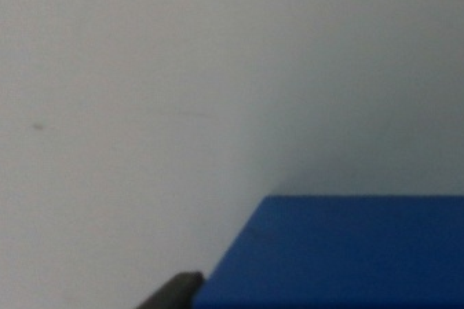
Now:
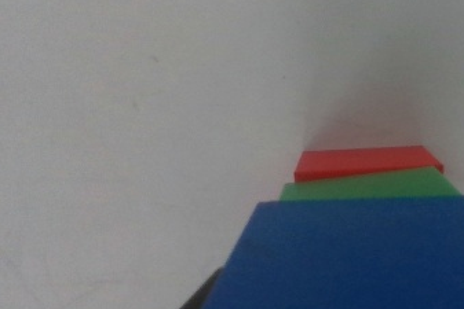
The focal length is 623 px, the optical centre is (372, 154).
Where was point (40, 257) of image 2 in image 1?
out of view
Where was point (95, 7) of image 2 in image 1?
out of view
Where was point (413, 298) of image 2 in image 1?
on the gripper
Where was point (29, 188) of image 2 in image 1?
out of view
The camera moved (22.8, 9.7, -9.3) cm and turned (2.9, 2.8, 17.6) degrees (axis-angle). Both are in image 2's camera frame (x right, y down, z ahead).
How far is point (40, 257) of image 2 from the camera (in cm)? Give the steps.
In image 1: out of view, so can't triangulate
Depth by eye: about 25.2 cm
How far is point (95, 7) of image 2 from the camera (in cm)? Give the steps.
In image 1: out of view, so can't triangulate
Depth by eye: about 24.3 cm
